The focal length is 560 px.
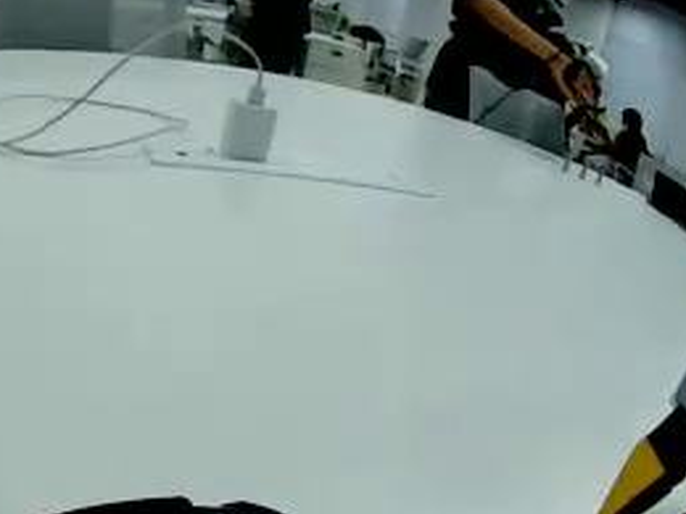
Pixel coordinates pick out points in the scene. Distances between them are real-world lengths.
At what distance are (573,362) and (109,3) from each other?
1019 mm

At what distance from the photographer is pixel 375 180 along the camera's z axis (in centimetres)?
59.1

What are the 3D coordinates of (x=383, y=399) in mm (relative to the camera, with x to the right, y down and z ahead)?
(21, 66, 261)

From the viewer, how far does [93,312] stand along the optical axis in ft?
0.796

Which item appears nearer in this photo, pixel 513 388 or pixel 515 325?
pixel 513 388

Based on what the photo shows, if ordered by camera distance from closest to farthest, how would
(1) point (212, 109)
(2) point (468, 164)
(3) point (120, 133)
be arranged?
(3) point (120, 133), (1) point (212, 109), (2) point (468, 164)

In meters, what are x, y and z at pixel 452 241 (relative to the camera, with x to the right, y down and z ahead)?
(0.100, -0.017, 0.502)

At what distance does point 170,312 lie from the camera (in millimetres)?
264

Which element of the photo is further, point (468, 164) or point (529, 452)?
point (468, 164)

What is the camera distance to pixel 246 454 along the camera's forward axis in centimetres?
19.9

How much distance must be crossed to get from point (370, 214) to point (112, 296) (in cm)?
27.4

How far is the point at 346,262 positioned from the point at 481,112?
48.59 inches

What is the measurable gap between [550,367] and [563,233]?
0.409 metres

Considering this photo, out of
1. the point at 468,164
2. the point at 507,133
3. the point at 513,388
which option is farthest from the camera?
the point at 507,133

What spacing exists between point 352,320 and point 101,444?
0.168 metres

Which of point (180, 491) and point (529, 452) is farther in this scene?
point (529, 452)

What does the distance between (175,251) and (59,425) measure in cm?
15.7

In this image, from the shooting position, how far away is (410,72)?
594.9 cm

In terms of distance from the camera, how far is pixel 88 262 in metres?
0.281

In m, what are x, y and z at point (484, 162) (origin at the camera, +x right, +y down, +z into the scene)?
(0.252, -0.168, 0.948)

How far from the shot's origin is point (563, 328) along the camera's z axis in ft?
1.393

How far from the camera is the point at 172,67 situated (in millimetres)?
930

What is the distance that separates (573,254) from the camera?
644 mm
